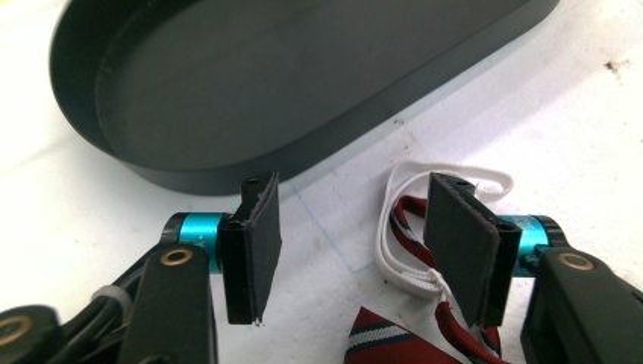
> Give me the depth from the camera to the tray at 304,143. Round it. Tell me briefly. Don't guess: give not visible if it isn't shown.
Close to 13 cm.
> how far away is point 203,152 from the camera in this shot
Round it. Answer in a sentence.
I'd say 16 cm.
